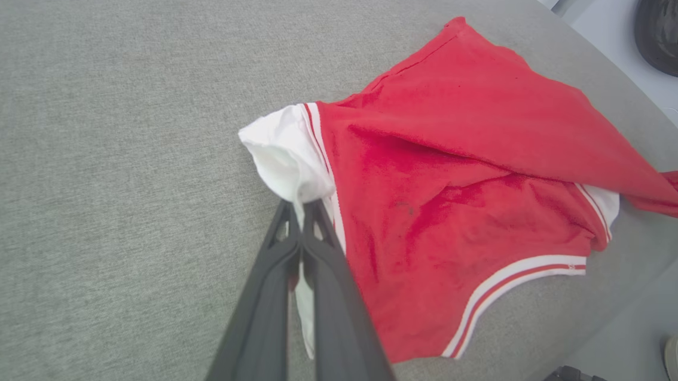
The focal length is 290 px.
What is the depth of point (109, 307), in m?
0.150
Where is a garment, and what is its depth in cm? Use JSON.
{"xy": [472, 167], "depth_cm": 22.4}
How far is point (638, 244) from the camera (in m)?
0.271
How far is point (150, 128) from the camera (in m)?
0.203
